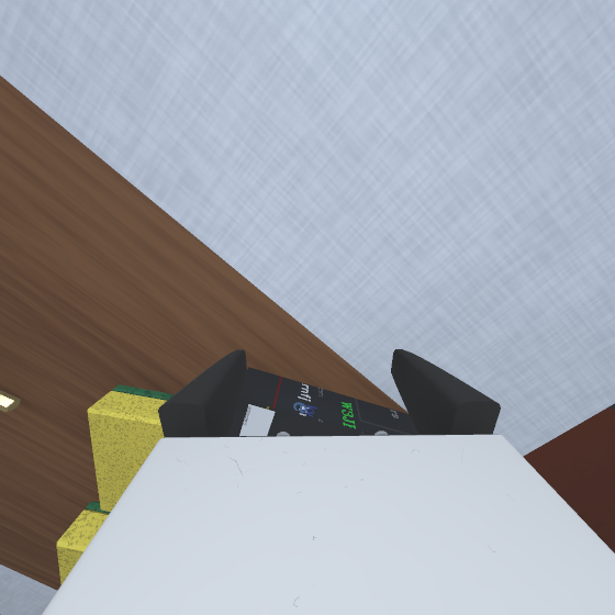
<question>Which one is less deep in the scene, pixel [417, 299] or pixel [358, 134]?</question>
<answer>Pixel [358, 134], by the look of it.</answer>
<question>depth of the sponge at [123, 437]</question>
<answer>I'd estimate 15.8 centimetres.</answer>
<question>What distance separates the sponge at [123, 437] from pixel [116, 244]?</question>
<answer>I get 12.4 centimetres.</answer>
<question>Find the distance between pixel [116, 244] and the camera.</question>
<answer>14.5 centimetres.</answer>
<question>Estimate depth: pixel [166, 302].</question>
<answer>15.5 centimetres or so.</answer>
